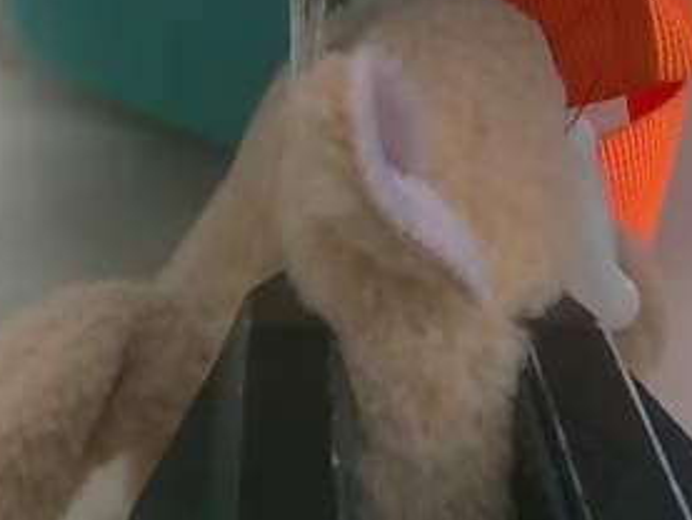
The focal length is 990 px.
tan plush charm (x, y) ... (x=410, y=271)
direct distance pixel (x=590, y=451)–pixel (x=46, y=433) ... 4.4 centimeters
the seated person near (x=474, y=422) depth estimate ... No seated person visible
